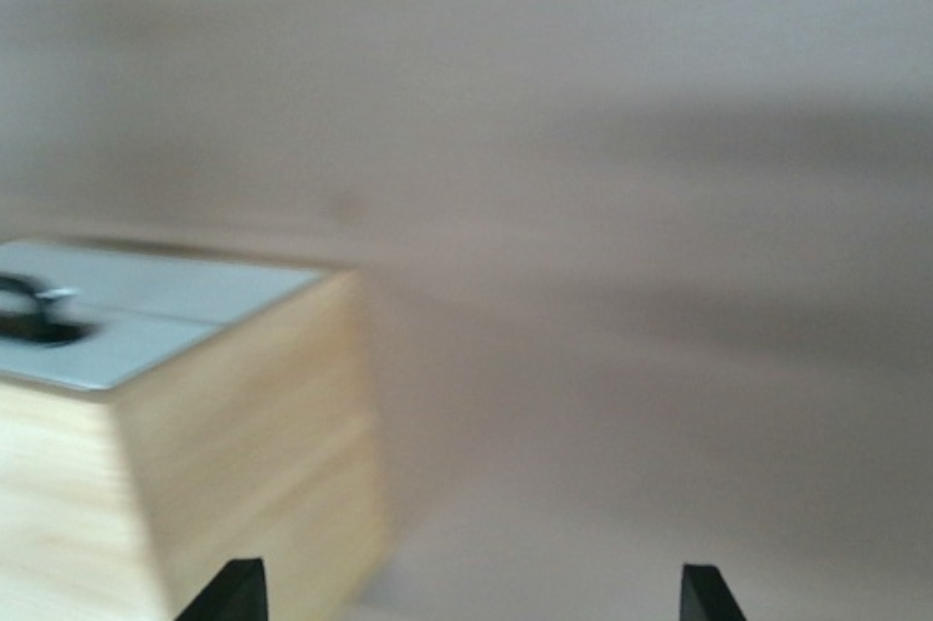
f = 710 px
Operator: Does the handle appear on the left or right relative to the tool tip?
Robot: Left
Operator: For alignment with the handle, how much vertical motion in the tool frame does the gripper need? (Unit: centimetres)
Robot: 3.1 cm up
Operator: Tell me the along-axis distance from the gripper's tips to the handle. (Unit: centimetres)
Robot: 22.9 cm
